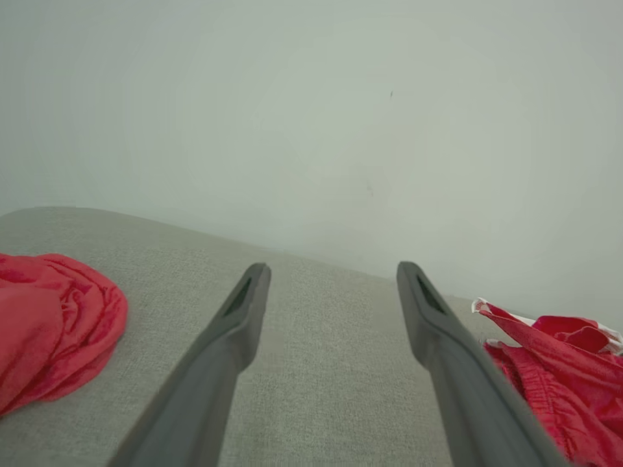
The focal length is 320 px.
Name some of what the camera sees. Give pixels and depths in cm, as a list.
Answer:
- garment (572, 383): 24.8 cm

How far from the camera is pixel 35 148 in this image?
54.6cm

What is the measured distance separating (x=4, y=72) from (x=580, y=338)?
32.70 inches

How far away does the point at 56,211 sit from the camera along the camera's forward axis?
0.393 m

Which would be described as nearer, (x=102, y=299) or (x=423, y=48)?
(x=102, y=299)

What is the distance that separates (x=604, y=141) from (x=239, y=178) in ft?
2.279

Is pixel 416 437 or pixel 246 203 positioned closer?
pixel 416 437

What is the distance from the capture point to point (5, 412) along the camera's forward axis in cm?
16.3

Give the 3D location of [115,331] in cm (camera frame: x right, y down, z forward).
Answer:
(-13.4, 6.7, 22.2)

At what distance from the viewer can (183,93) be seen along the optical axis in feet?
1.692

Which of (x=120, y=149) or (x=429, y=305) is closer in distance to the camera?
(x=429, y=305)

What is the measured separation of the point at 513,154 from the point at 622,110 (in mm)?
219

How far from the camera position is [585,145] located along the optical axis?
1.874 ft

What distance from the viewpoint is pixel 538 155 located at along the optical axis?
57.8 centimetres

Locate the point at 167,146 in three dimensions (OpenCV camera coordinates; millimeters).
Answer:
(-249, -150, 551)

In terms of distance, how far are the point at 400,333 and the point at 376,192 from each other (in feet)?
1.077

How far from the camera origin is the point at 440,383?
69 millimetres

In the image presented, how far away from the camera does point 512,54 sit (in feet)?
1.647
